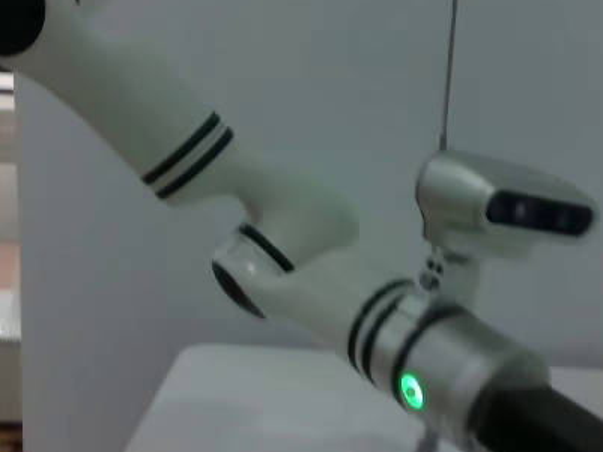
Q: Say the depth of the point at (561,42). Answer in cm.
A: 76.6 centimetres
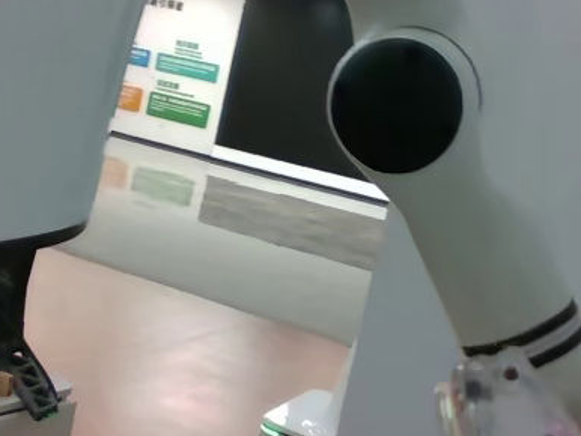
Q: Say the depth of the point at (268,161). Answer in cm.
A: 616.8 centimetres
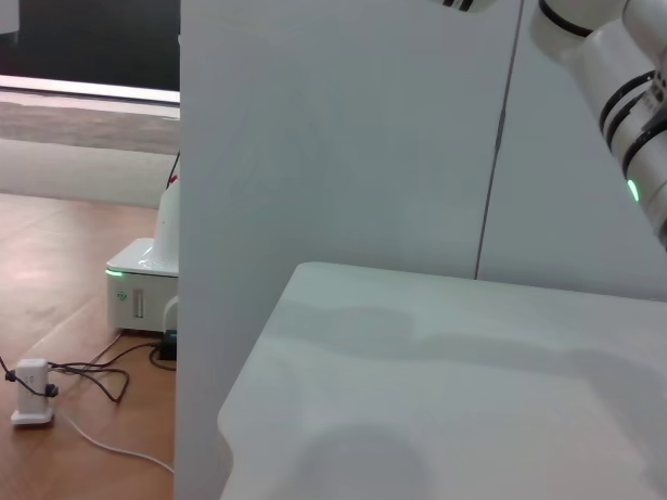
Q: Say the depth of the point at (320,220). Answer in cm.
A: 83.1 centimetres
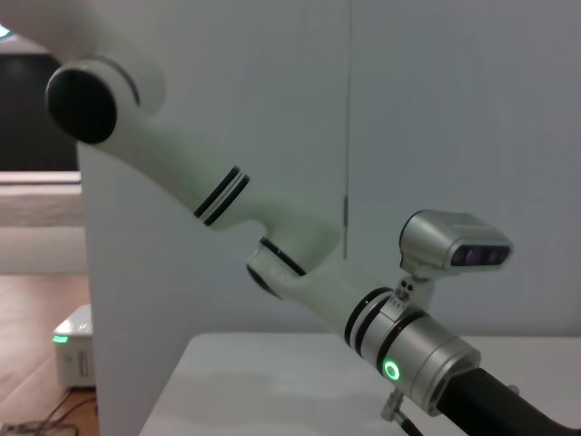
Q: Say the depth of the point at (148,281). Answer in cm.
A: 82.6 centimetres
